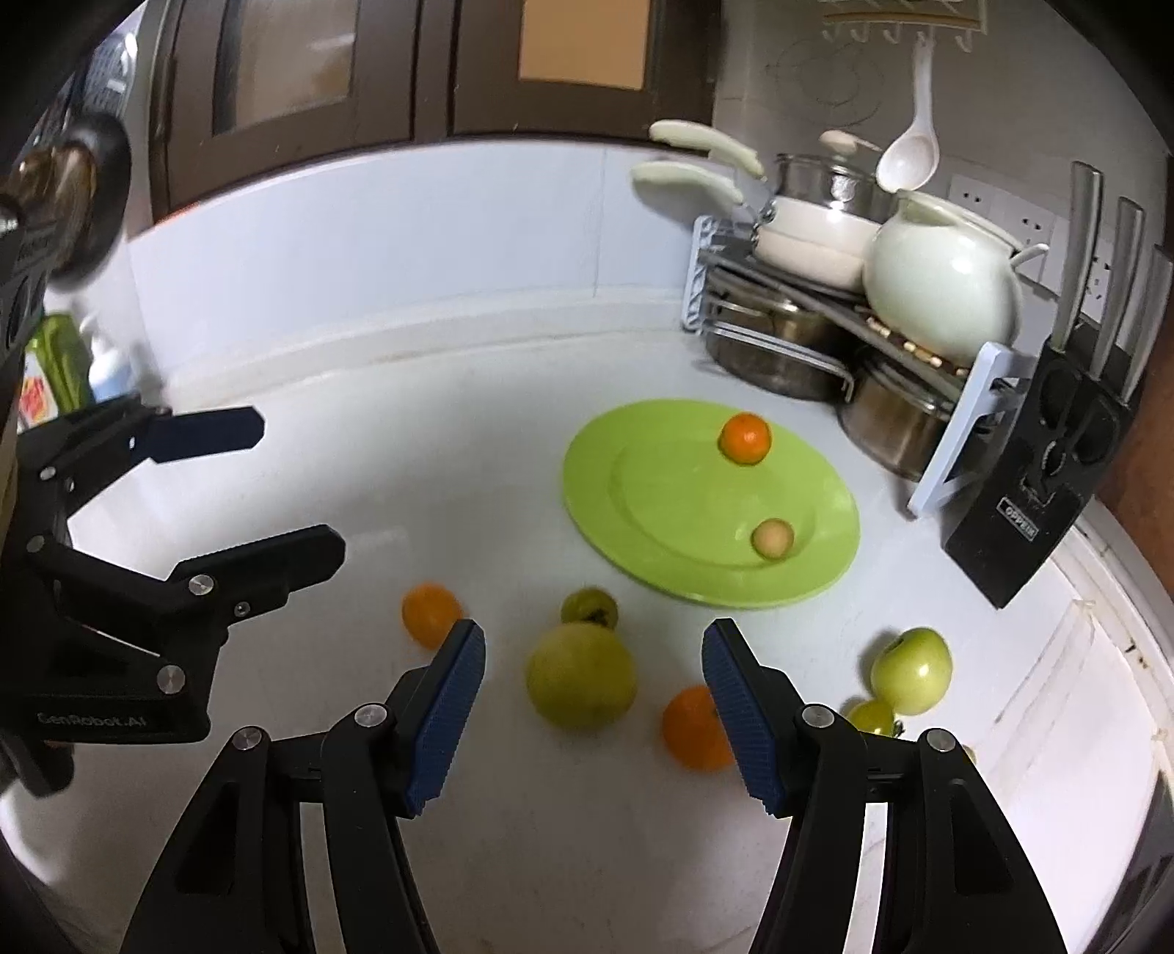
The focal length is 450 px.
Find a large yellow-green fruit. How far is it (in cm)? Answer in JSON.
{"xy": [580, 676], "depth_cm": 17.2}
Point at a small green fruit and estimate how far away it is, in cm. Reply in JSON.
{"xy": [589, 607], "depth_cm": 22.1}
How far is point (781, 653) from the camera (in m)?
0.23
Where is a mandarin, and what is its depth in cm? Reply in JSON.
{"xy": [743, 439], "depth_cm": 33.6}
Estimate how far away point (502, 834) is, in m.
0.15
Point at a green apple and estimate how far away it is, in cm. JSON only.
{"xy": [912, 670], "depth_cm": 17.8}
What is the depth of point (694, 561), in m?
0.27
